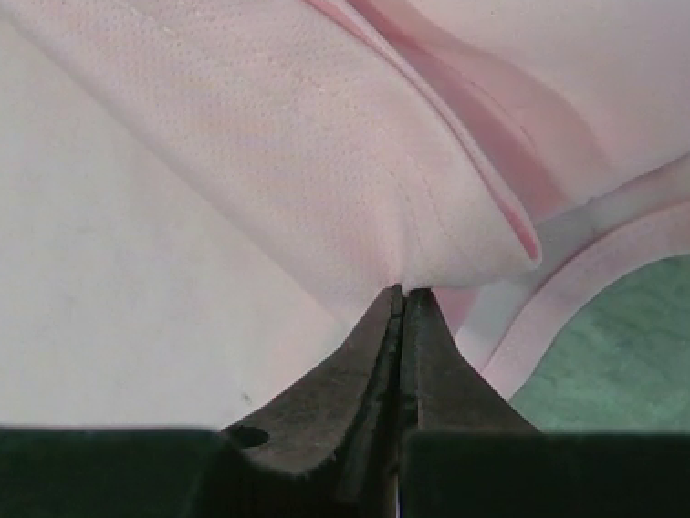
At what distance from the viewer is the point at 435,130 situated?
5.79 inches

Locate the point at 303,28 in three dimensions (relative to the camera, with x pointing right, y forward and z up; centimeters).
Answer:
(-0.9, 15.4, 5.0)

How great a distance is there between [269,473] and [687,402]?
0.195 meters

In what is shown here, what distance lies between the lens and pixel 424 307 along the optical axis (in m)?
0.131

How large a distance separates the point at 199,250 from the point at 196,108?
52mm

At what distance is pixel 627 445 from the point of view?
3.3cm

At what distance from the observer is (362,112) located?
0.152m

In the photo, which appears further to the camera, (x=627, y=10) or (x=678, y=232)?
(x=678, y=232)

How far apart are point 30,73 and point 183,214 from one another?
0.051 meters

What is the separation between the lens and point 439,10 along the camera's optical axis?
0.165 meters

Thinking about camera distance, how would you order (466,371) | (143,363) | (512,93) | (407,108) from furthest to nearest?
(143,363) > (512,93) > (407,108) > (466,371)

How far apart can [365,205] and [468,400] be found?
0.242 ft

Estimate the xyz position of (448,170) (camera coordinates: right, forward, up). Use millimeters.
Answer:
(22, 148, 19)

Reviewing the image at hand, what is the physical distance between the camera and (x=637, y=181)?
0.577ft

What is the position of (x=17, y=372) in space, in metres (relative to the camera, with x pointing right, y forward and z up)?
(-0.099, 0.233, -0.034)

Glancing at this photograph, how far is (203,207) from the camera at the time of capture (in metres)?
0.199

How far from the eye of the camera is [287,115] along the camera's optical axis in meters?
0.157

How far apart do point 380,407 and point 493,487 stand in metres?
0.057

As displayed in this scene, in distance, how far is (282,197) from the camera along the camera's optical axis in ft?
0.529

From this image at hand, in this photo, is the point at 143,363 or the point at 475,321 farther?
the point at 143,363

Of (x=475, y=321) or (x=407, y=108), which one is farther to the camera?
(x=475, y=321)

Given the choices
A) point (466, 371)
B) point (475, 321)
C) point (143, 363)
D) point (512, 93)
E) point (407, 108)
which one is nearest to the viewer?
point (466, 371)

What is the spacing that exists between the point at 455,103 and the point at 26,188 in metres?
0.118
